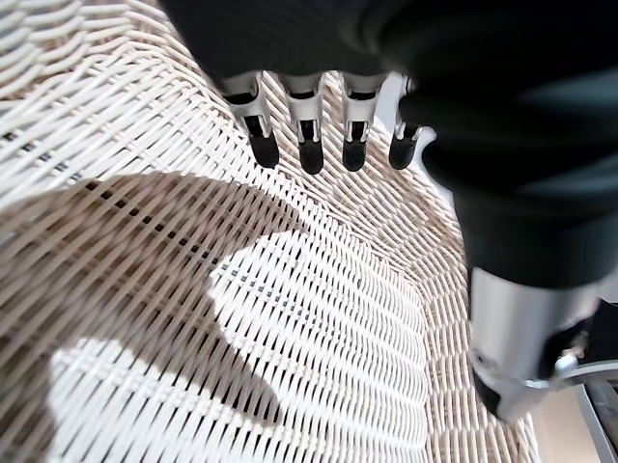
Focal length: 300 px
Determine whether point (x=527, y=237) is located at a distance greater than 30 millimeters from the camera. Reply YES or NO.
YES
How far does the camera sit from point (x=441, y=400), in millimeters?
217 millimeters
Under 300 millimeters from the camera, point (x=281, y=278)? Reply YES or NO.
YES
